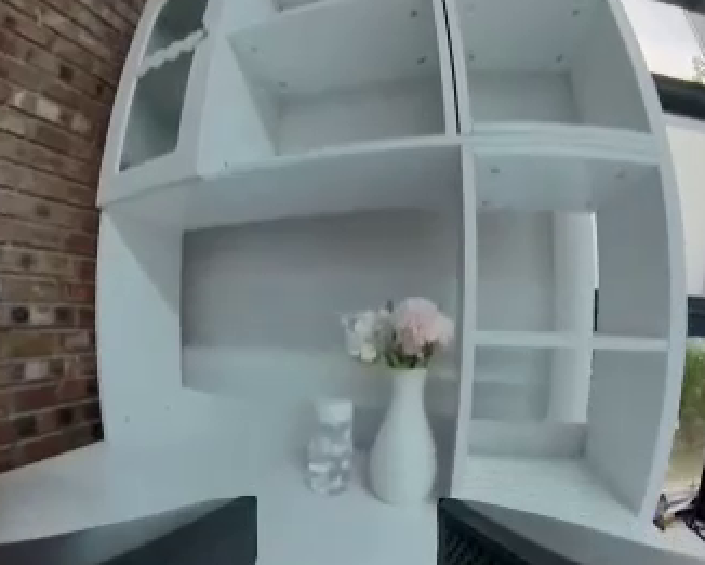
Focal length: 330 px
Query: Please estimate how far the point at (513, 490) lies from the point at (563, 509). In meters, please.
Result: roughly 0.083 m
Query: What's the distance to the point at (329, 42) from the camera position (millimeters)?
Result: roughly 600 mm
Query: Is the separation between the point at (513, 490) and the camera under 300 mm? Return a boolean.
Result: false
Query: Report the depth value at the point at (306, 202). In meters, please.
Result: roughly 0.656 m
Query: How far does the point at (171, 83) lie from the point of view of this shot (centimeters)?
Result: roughly 62.3 cm
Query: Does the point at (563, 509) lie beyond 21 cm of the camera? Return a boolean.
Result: true
